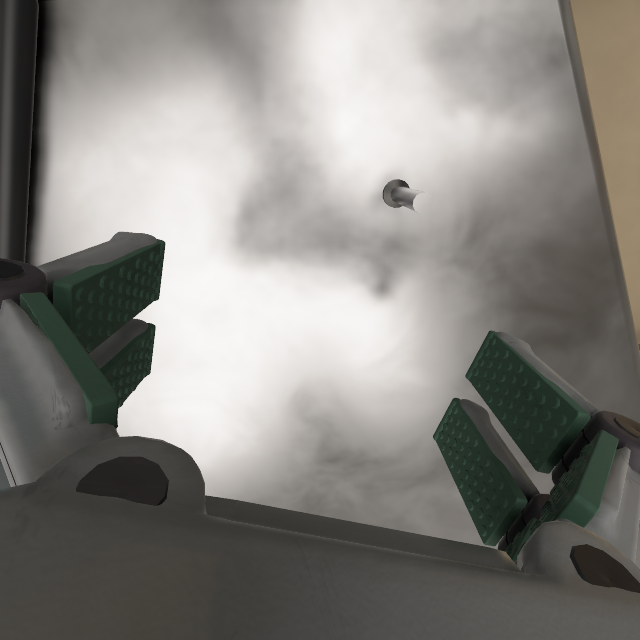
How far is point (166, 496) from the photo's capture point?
1.41 inches

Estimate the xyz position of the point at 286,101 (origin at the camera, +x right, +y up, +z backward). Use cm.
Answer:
(-1.6, 10.4, -16.9)

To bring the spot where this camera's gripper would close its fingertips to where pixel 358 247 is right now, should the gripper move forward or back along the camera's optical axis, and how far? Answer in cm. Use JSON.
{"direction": "forward", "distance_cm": 6.8}

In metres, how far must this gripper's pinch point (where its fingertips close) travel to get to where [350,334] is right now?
0.09

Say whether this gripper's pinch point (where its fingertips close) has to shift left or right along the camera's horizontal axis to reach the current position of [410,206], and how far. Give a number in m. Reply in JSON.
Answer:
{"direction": "right", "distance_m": 0.038}

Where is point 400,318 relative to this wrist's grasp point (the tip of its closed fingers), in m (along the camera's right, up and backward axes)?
(0.050, 0.012, -0.086)

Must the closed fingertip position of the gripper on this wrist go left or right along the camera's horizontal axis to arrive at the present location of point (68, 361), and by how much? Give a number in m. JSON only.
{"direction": "left", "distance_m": 0.035}

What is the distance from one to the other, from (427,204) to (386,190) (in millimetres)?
47

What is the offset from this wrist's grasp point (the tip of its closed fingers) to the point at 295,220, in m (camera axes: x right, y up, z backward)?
(-0.012, 0.065, -0.062)

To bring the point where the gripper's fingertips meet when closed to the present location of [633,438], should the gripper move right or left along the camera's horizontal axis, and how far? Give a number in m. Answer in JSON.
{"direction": "right", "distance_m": 0.070}

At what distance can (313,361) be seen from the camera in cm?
22.6

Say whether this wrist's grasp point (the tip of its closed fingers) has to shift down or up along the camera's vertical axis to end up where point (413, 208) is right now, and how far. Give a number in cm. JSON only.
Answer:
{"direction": "up", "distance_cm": 5.6}

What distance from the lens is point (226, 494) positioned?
0.27 m

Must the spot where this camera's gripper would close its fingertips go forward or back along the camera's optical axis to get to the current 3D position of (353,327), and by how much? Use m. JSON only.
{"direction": "forward", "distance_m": 0.088}

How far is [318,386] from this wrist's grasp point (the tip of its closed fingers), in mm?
110

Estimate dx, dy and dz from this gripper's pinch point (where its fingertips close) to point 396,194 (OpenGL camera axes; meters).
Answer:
(0.037, 0.070, -0.039)

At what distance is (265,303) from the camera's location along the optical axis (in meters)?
0.21

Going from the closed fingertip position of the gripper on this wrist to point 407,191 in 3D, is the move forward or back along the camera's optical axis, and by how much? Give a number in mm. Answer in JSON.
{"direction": "forward", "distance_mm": 26}
